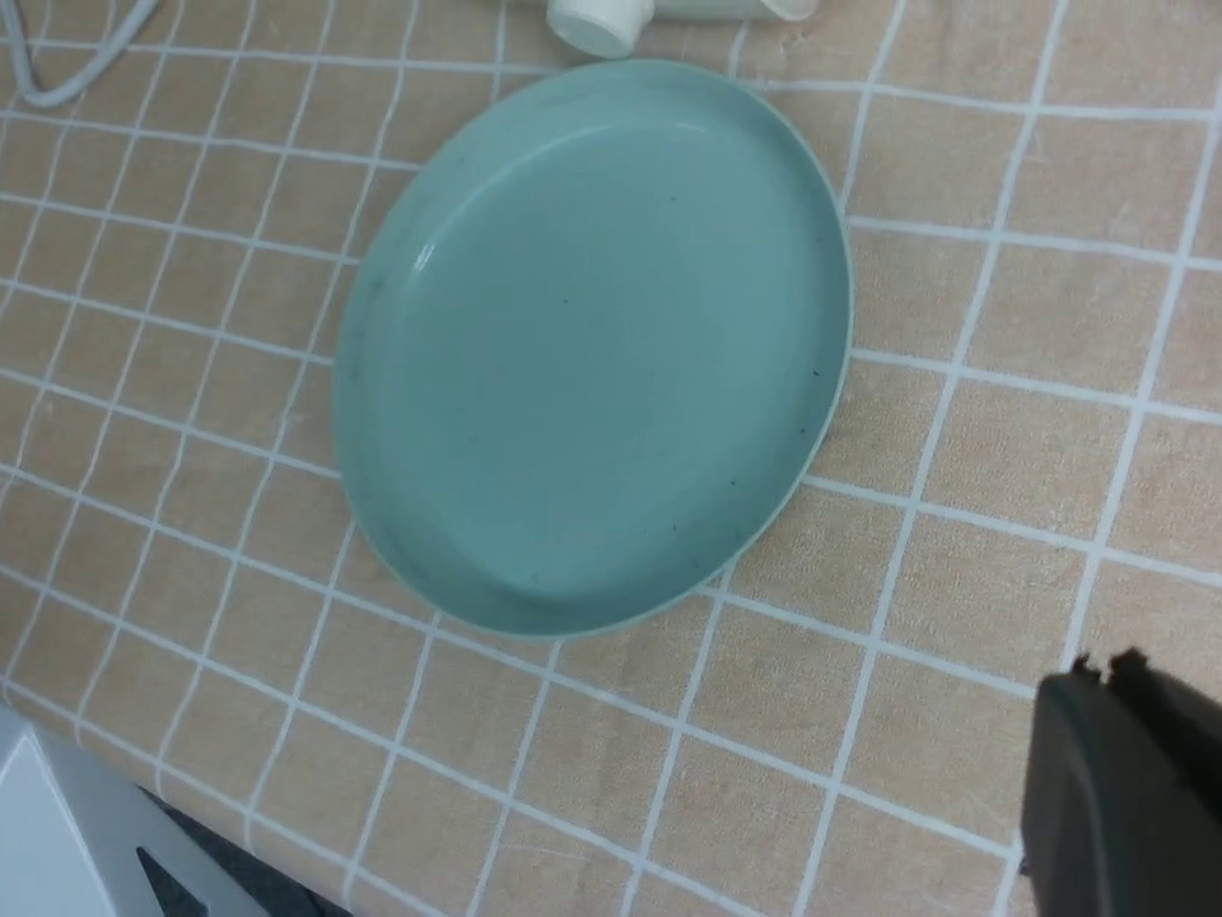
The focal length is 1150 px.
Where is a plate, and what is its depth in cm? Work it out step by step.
Location: (592, 358)
Edges: (457, 618), (726, 80)
Size in pixels = sqrt((726 - 457)^2 + (618 - 80)^2) = 602 px
True size: about 18.9 cm
Distance from the camera = focal length * true size / size in pixels = 1150 * 18.9 / 602 = 36.1 cm
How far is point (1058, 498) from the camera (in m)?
0.302
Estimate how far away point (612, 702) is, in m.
0.350
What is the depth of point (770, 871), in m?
0.317
